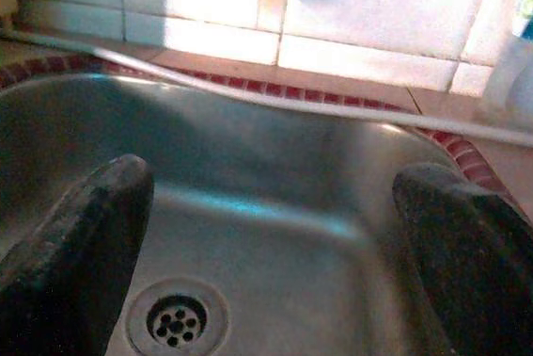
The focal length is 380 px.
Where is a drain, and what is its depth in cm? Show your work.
Position in the image: (178, 316)
Edge pixels: (127, 322), (226, 322)
Size in the image = 226 - 127 = 99 px
True size ≈ 8.2 cm
Depth = focal length · true size / size in the image = 380 · 8.2 / 99 = 31.5 cm
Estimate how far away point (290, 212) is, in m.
0.412
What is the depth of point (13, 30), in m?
0.418
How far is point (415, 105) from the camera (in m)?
0.372
